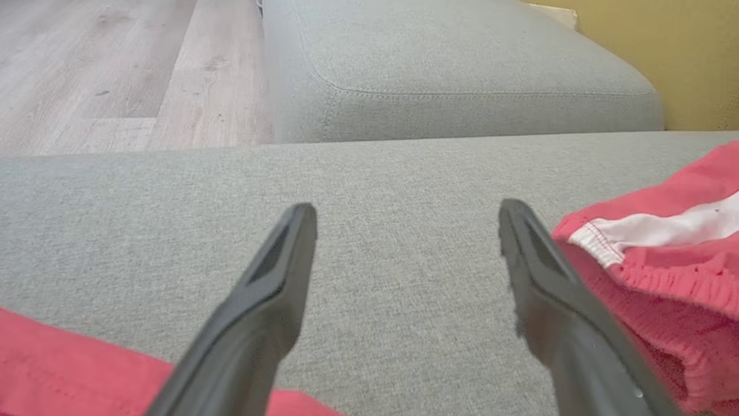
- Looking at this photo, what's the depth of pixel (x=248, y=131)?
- 111.3 cm.
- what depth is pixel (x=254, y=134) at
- 110.2 cm.
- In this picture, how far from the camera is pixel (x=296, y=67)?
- 66.2 cm.
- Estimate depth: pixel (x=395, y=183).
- 32.2 cm.
